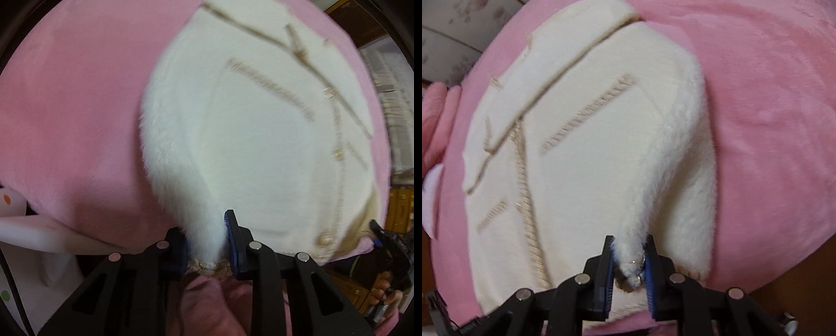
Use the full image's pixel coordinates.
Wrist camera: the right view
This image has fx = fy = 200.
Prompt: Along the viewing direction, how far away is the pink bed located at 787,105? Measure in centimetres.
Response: 13.6

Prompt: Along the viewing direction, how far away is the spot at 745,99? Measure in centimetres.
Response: 15.3

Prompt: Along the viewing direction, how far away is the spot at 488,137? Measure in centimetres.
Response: 35.9

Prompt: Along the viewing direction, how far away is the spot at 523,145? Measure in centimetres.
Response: 27.7

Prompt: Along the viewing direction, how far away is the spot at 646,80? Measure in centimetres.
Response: 19.7

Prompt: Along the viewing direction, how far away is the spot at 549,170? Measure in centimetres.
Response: 23.0

